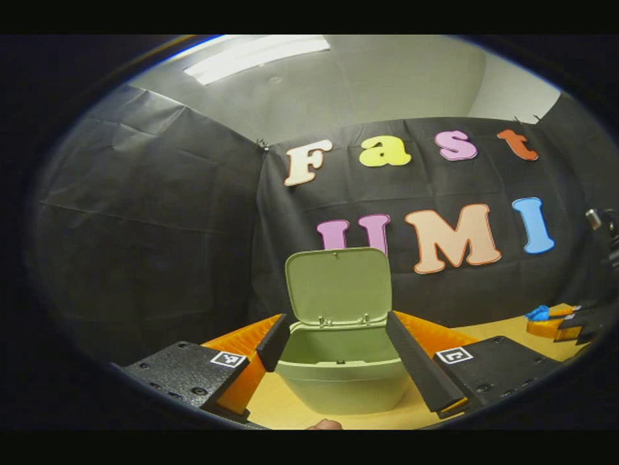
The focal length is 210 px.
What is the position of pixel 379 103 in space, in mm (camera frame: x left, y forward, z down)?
(-729, 1776, -1677)

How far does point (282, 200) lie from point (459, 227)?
81.7 cm

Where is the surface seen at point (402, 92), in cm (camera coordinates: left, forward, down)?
(-98.2, 162.5, -186.2)

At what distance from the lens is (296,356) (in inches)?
13.69

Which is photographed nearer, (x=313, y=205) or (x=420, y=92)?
(x=313, y=205)

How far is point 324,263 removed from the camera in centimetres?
36.8

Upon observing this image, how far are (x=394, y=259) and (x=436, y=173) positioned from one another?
46.0 cm

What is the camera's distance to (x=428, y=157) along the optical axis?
0.742m

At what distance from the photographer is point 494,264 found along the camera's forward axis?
0.513 meters

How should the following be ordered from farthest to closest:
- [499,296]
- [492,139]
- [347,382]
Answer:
[492,139]
[499,296]
[347,382]

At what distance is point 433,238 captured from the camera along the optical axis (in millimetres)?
641

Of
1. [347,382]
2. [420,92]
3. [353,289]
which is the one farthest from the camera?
[420,92]

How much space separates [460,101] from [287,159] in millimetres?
2164

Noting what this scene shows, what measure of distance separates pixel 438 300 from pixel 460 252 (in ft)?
0.753

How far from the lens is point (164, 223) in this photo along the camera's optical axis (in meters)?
0.570

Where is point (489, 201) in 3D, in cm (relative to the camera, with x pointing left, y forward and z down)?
(-69.5, 55.3, -14.6)

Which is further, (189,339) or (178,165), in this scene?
(178,165)

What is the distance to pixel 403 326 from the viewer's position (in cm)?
10.9

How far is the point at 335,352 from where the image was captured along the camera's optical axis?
0.366 meters

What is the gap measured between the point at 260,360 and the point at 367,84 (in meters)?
2.710

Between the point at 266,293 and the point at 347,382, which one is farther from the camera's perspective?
the point at 266,293

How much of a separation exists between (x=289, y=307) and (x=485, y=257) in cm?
91.6

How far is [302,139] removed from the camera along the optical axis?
1.152 metres
